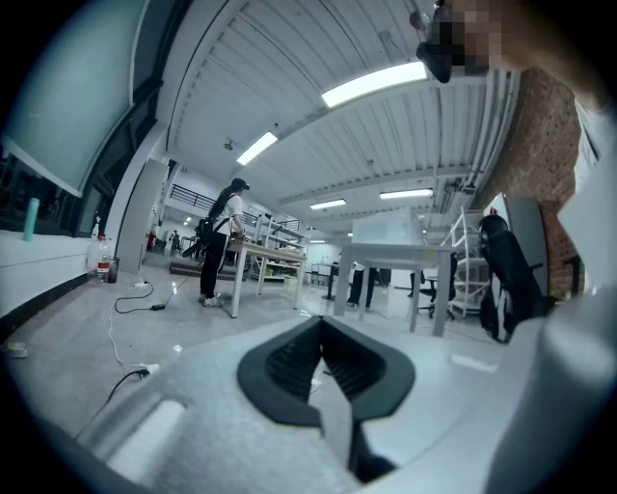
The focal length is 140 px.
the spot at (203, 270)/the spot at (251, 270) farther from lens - The spot at (251, 270)
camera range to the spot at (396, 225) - 78 cm
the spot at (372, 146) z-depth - 221 cm
